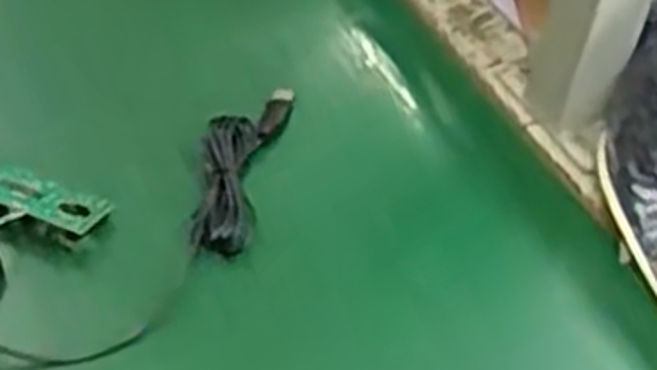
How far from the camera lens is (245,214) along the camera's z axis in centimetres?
66.6

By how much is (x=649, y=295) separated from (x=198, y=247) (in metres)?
0.238

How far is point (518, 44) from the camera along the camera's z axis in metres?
0.818

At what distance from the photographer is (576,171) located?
0.736m

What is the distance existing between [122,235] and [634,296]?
273 mm

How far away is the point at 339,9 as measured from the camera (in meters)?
0.860

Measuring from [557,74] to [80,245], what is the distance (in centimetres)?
29.3

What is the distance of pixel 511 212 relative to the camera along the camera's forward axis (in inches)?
28.42

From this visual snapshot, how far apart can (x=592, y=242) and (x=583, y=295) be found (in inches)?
1.56

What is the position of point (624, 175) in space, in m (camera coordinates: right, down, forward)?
(0.163, -0.005, 0.700)

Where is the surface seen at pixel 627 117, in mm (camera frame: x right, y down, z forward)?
(169, -38, 720)

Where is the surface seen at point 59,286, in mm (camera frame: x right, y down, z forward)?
(-137, 52, 633)

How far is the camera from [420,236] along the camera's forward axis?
0.699m

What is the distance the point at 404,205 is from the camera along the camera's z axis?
28.21 inches

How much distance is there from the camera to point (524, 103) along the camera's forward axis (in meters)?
0.770

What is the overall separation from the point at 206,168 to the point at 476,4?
0.825ft

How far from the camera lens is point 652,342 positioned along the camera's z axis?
2.118 feet

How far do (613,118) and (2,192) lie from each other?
0.345 meters
